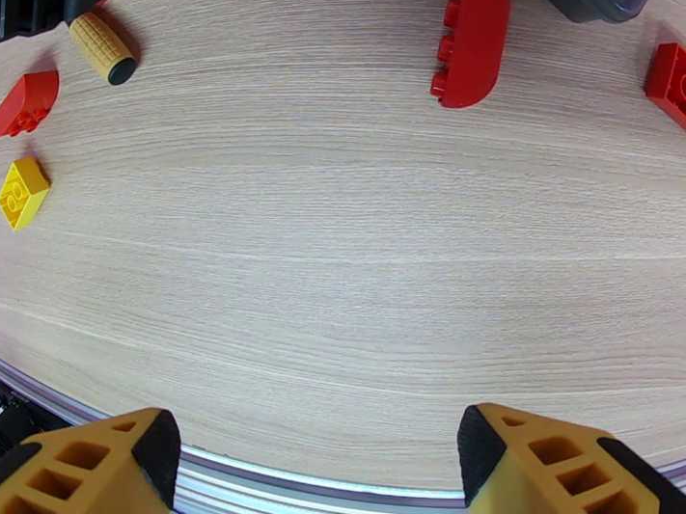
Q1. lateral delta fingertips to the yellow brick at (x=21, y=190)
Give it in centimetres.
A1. left: 20.9 centimetres

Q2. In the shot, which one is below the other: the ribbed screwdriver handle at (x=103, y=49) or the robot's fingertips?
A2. the robot's fingertips

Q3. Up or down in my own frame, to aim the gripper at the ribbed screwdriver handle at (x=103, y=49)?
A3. up

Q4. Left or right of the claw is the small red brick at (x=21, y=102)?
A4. left

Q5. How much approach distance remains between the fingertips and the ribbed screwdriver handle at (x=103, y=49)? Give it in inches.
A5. 5.7 inches

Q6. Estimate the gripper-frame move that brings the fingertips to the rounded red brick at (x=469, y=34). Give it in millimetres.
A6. right: 55 millimetres / up: 90 millimetres / forward: 90 millimetres

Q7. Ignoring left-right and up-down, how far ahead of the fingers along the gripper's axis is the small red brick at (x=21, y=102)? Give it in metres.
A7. 0.150 metres

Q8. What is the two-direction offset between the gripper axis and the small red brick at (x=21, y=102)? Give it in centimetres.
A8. left: 18.5 centimetres / up: 6.8 centimetres

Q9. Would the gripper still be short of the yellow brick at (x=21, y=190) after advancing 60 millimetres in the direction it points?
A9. yes

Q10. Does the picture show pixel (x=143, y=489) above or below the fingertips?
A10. below

